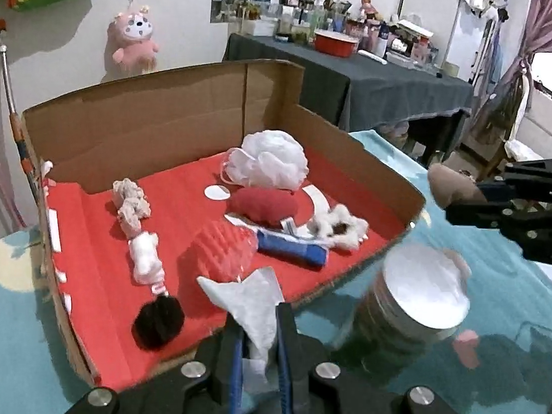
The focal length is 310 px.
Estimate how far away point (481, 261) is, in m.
0.337
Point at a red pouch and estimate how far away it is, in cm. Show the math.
Position in the image: (264, 204)
Endpoints: (227, 200), (298, 213)
Apparent size = √((298 − 227)² + (213 − 200)²) = 72 px
Physical size ≈ 7.9 cm
Depth = focal length × physical size / apparent size = 310 × 7.9 / 72 = 34.0 cm
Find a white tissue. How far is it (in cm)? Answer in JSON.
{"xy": [246, 292], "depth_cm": 12.4}
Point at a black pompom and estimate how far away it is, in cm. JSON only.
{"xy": [158, 320], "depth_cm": 21.3}
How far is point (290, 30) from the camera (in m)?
1.045
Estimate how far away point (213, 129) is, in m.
0.398
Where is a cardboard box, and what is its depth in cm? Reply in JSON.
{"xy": [158, 107], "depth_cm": 33.0}
